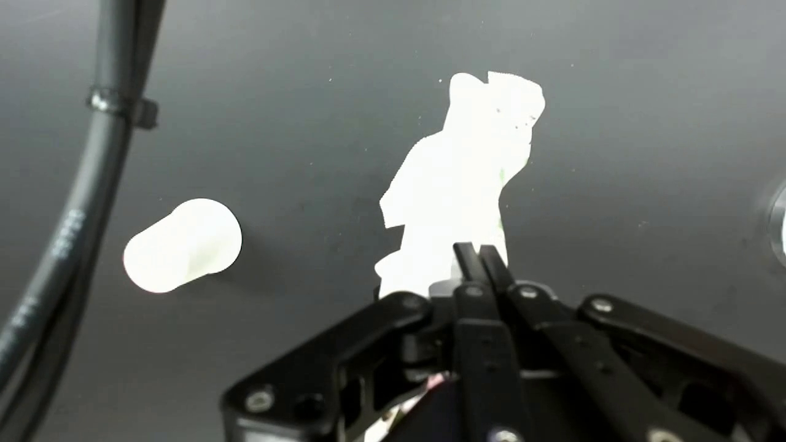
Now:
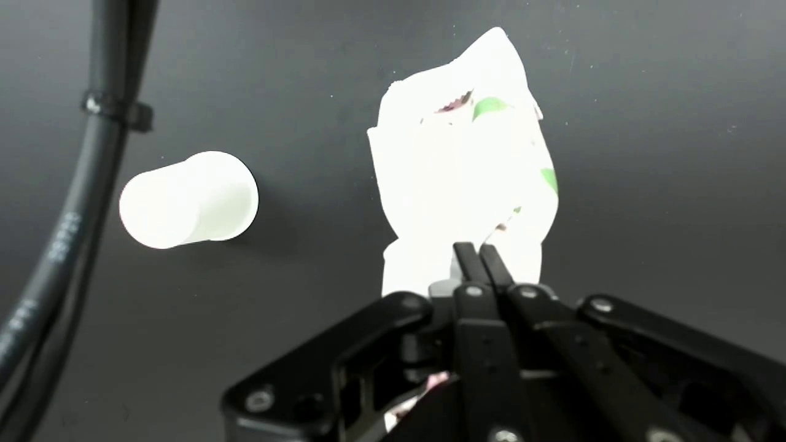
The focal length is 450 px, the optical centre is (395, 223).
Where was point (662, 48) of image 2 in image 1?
[591, 152]
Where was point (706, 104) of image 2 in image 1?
[623, 201]
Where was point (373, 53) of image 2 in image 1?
[350, 131]
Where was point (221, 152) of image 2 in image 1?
[209, 199]
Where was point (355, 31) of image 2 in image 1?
[336, 111]
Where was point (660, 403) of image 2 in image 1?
on the gripper
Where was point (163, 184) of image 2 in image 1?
[162, 242]
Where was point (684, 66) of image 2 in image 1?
[608, 168]
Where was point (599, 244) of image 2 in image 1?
hidden
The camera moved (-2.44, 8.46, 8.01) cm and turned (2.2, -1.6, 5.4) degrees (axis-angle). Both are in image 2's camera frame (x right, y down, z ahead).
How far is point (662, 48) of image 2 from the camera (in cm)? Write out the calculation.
In image 1: (591, 152)
Lens distortion: small
Corrected for the turn = (591, 152) rotated by (-2.2, 1.6, -5.4) degrees = (598, 150)
Disparity in y = 150 − 48 = 102 px
Pixels from centre = 150 − 223 = -73 px
Depth = (focal length × move down − pixels from centre × move ahead) / disparity = (450 × 8.46 − (-73) × 8.01) / 102 = (3807 − (-584.73)) / 102 = 4391.73 / 102 = 43.1 cm
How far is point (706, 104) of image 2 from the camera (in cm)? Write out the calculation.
In image 1: (623, 201)
Lens distortion: small
Corrected for the turn = (623, 201) rotated by (-2.2, 1.6, -5.4) degrees = (636, 196)
Disparity in y = 196 − 104 = 92 px
Pixels from centre = 196 − 223 = -27 px
Depth = (focal length × move down − pixels from centre × move ahead) / disparity = (450 × 8.46 − (-27) × 8.01) / 92 = (3807 − (-216.27)) / 92 = 4023.27 / 92 = 43.7 cm
